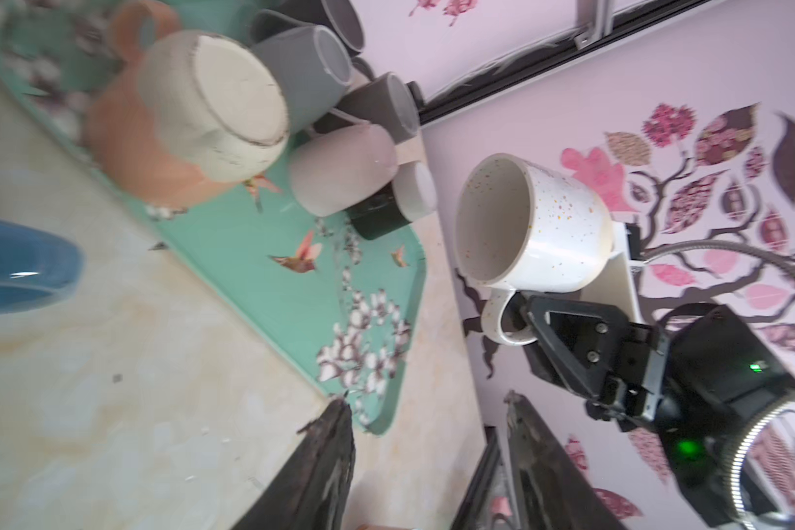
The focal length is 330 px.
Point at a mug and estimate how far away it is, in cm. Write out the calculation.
Location: (533, 240)
Endpoints: (492, 339), (555, 172)
Size in pixels = √((555 - 492)² + (339 - 172)²) = 178 px
Real size ≈ 11.7 cm
Distance = focal length × real size / size in pixels = 330 × 11.7 / 178 = 21.7 cm
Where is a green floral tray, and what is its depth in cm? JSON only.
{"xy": [324, 290], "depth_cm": 36.7}
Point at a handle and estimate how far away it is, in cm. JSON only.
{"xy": [138, 8], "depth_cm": 21.2}
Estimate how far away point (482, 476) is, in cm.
63.0
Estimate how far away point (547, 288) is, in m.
0.237
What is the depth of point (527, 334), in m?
0.238
